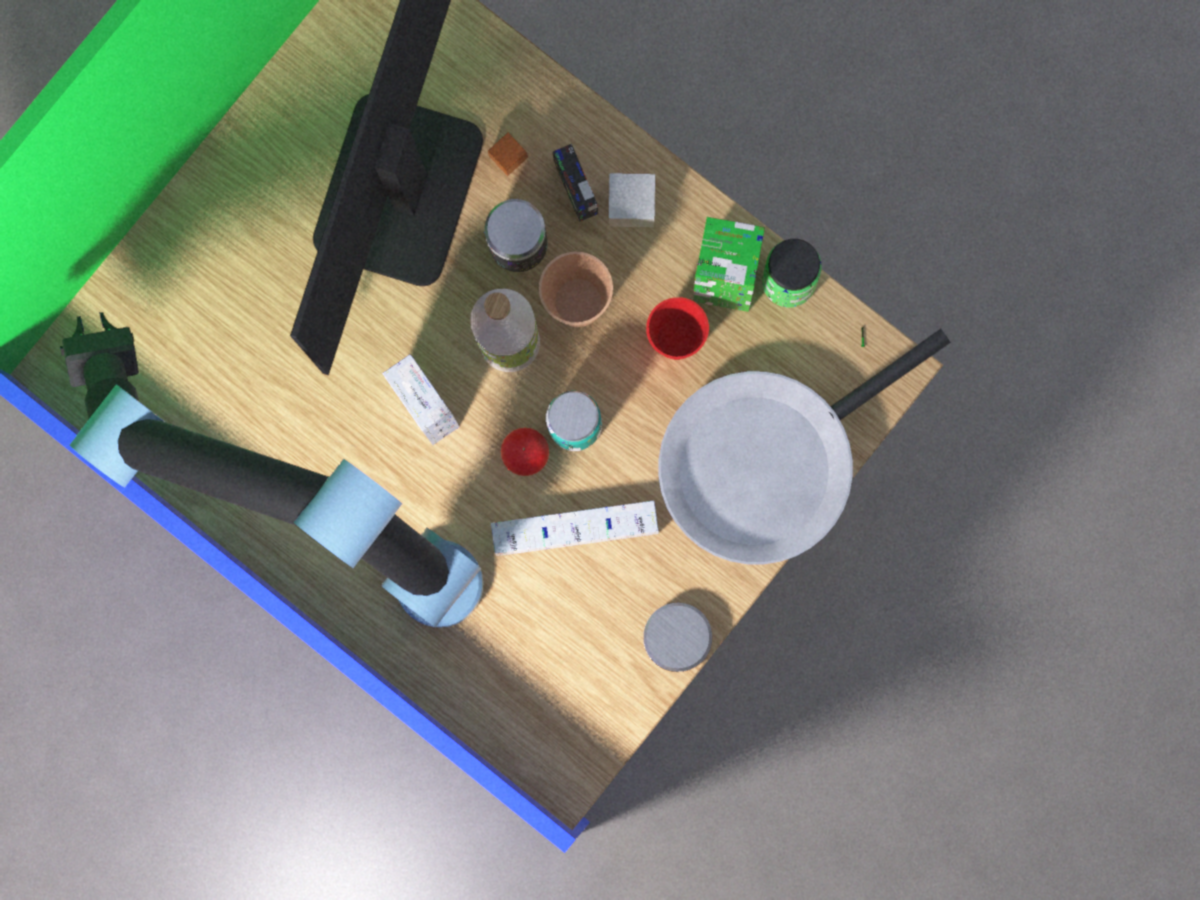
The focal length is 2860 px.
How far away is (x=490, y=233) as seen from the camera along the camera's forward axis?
137.73 inches

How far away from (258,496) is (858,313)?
0.855 metres

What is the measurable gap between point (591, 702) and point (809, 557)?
30.48 inches

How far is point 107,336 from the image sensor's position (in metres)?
3.420

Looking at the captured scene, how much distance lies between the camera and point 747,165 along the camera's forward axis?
14.097ft

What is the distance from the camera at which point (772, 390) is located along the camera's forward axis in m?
3.563

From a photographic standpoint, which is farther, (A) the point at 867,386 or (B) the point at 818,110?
(B) the point at 818,110

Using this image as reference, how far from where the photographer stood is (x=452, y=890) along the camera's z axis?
4.191 m

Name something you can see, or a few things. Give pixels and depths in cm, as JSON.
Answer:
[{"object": "box", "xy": [728, 264], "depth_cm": 340.1}, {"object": "can", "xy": [677, 637], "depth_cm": 351.7}]

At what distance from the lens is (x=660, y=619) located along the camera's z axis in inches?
138.59

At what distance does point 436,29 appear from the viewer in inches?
137.47

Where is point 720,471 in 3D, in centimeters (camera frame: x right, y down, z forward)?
(15.1, 2.7, 356.9)

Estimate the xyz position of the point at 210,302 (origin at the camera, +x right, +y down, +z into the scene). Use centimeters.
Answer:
(-49.2, -18.6, 360.7)

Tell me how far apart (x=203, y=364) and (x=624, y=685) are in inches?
26.23

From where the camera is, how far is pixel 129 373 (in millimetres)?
3431

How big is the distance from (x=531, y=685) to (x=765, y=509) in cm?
36.5

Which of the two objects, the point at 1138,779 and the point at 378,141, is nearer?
the point at 378,141

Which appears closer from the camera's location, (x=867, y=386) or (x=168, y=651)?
(x=867, y=386)
